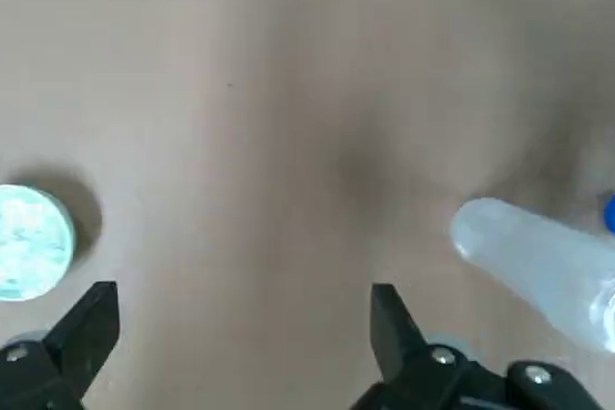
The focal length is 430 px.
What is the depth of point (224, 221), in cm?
54.0
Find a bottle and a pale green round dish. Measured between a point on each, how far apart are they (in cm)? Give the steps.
Bottle: at (564, 270), depth ~ 35.4 cm
Pale green round dish: at (10, 237), depth ~ 49.5 cm
Difference across the image ~ 54.6 cm
Depth difference = 49.5 - 35.4 = 14.1 cm
Total distance = sqrt(difference across the image**2 + depth difference**2) = sqrt(54.6**2 + 14.1**2) = 56.4 cm
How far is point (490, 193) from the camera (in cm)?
54.5
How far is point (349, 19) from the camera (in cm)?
52.2
